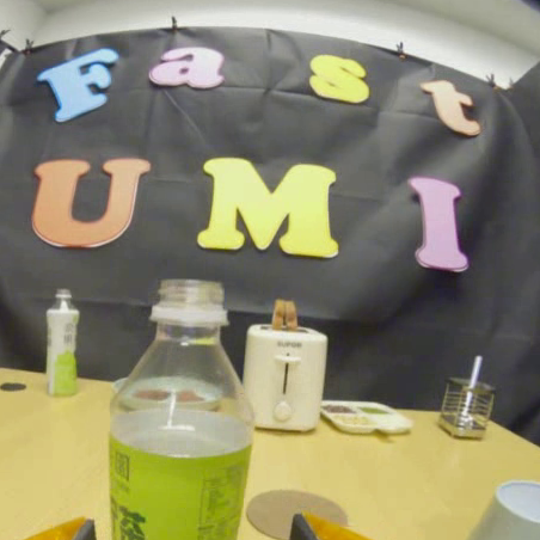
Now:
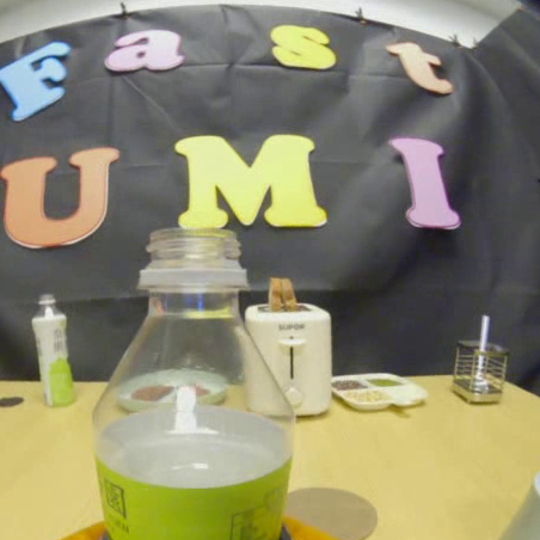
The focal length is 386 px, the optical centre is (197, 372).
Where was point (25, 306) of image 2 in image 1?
[41, 300]
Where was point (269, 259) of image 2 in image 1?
[277, 284]
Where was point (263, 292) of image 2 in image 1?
[267, 313]
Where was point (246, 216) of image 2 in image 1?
[262, 241]
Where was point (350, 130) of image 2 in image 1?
[373, 166]
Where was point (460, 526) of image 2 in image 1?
[425, 537]
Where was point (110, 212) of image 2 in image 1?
[134, 221]
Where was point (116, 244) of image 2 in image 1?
[135, 252]
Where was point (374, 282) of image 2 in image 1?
[376, 316]
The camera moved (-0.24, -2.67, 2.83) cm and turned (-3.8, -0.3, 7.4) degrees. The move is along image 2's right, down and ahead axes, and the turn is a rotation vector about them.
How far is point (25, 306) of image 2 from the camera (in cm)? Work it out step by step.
In image 1: (41, 300)
Lens distortion: too large to triangulate
Estimated depth: about 82.7 cm
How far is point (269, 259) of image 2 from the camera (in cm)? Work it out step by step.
In image 1: (277, 284)
Lens distortion: too large to triangulate
Estimated depth: about 79.9 cm
